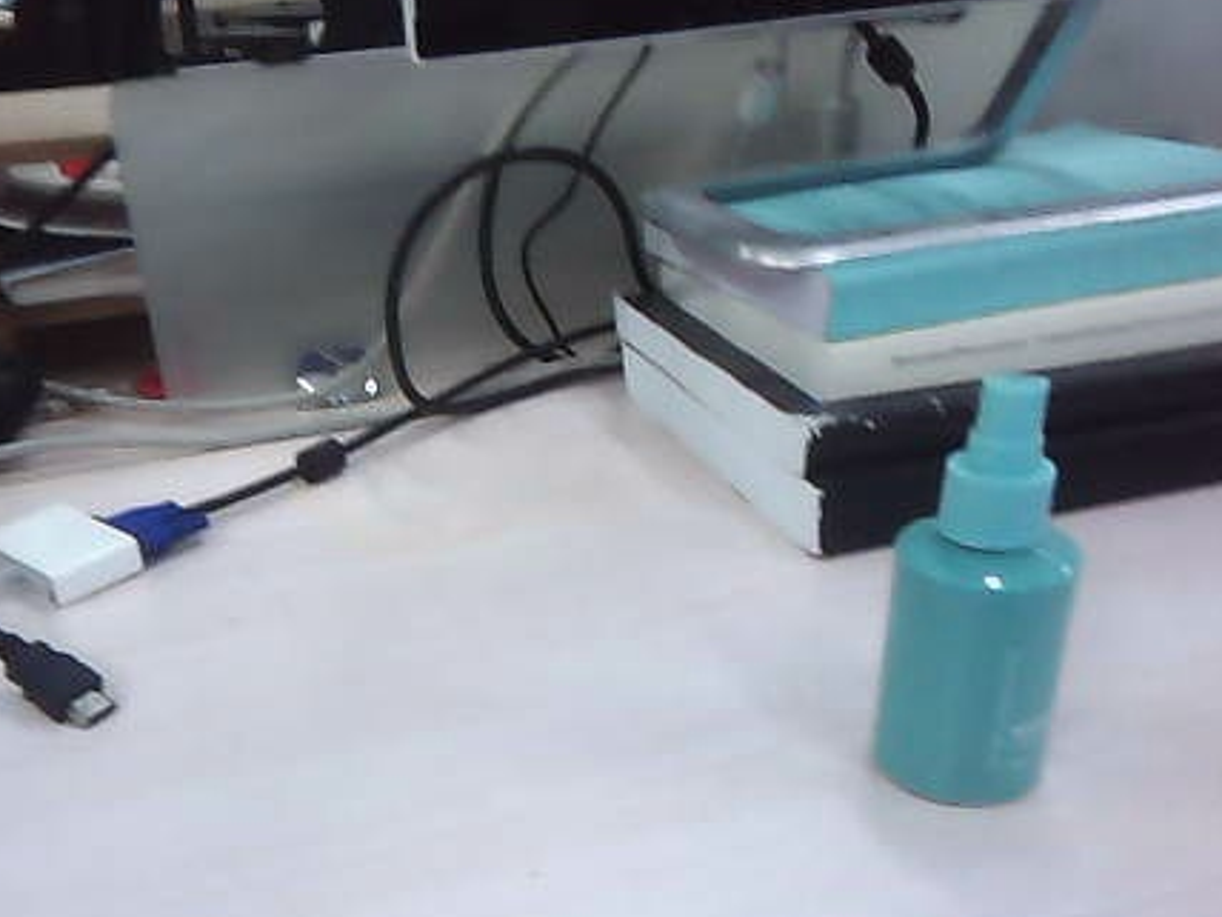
Along its longest axis, the bottle at (986, 569) measures 11.7 cm.
The camera depth at the bottle at (986, 569) is 33.1 cm.
